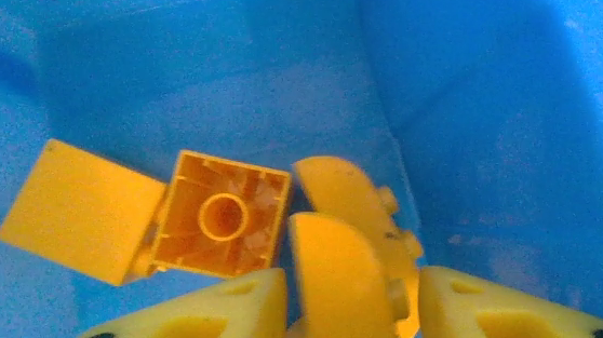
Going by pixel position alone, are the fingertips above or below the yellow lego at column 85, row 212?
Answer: below
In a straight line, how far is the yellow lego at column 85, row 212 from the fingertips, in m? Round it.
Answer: 0.08 meters
